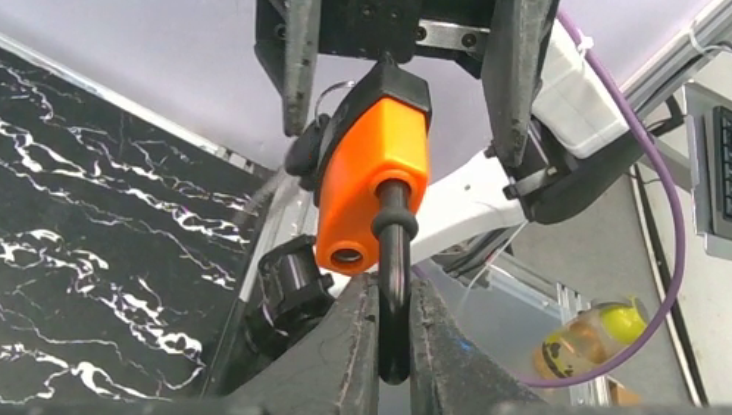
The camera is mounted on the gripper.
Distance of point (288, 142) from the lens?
86.6 cm.

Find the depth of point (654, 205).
329.0 cm.

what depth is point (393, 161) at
15.2 cm.

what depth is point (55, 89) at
76.5 cm.

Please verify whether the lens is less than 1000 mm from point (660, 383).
No.

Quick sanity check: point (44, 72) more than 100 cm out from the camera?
No.

